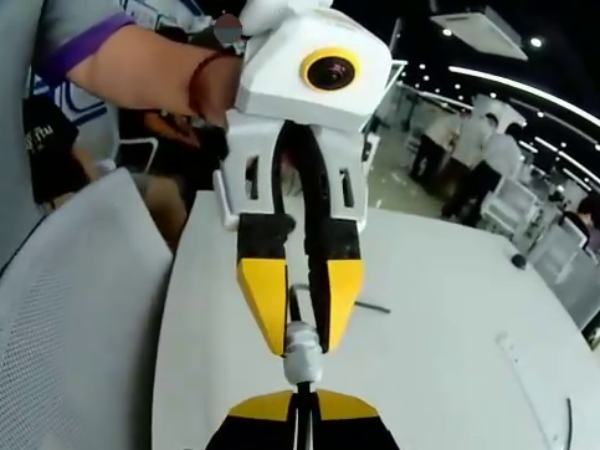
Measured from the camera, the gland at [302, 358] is 11.0 centimetres away.
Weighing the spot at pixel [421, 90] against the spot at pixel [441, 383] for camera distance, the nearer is the spot at pixel [441, 383].
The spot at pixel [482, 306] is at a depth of 45.4 centimetres.
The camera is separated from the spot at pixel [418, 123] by 469.7 centimetres.
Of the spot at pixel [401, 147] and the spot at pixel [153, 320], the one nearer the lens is the spot at pixel [153, 320].
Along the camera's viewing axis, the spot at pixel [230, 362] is 25.9 centimetres out.
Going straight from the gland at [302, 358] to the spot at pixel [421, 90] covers 609.2 centimetres.
